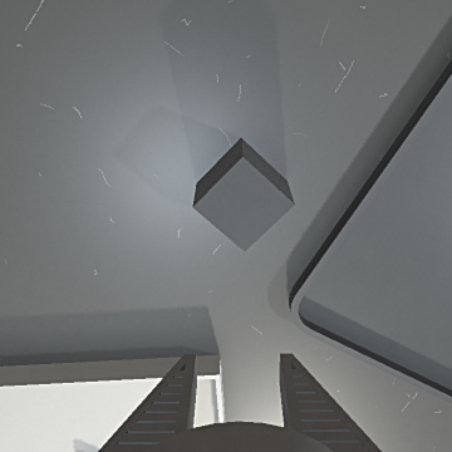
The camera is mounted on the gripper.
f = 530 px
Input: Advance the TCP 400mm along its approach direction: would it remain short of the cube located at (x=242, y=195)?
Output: No.
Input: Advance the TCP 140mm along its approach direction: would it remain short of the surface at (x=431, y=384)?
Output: Yes.
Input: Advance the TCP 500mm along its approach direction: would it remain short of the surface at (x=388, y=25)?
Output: No.
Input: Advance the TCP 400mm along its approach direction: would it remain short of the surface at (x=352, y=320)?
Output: No.
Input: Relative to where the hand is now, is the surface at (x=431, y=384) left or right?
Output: right
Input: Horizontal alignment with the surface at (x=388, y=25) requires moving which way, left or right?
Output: right
